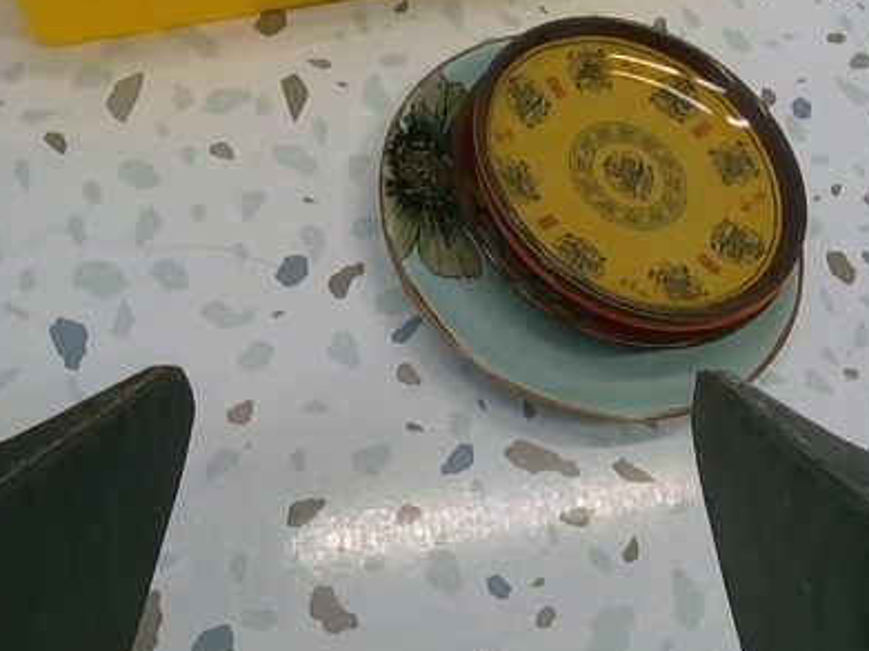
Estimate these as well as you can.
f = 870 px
[request] On a centred gripper, which side is a bumper pad against the brown-yellow patterned plate at x=638, y=172 least needed, left or right?
a) right
b) left
[reply] b
[request] If only the right half of the picture were blacked out, would the brown-yellow patterned plate at x=638, y=172 be mostly blacked out too?
a) yes
b) no
[reply] a
